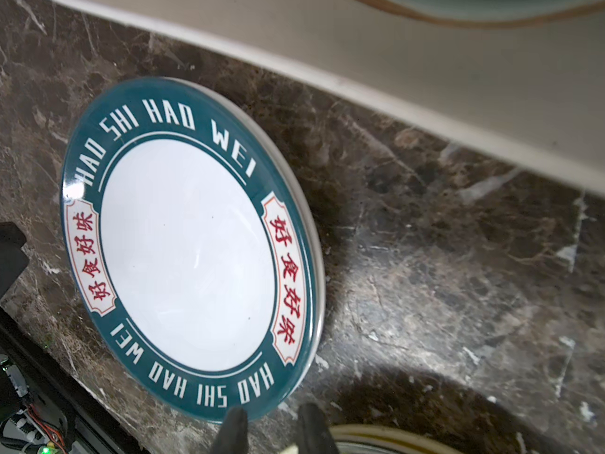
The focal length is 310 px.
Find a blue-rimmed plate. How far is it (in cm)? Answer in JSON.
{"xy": [194, 246], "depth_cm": 17.9}
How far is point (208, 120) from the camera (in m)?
0.138
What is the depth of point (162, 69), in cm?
16.9
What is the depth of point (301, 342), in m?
0.142
